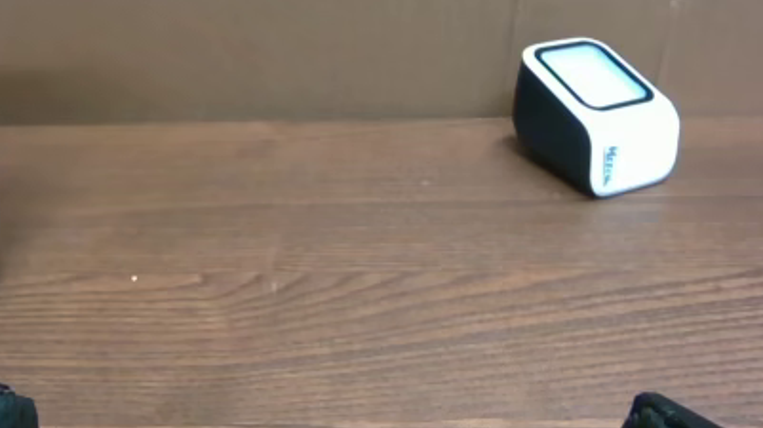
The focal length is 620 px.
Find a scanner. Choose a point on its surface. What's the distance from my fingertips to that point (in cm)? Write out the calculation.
Where the fingertips would meet: at (315, 419), depth ≈ 9.5 cm
Scanner: at (600, 115), depth ≈ 46.2 cm
Ahead = object depth - fingertip depth = 46.2 - 9.5 = 36.7 cm
Right of the fingertips ≈ 21.0 cm
Down from the fingertips ≈ -9.8 cm
Straight-line distance = √(ahead² + right² + down²) = √(36.7² + 21.0² + (-9.8)²) = 43.4 cm
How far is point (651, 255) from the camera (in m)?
0.413
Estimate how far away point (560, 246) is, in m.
0.425
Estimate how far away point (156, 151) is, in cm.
56.9
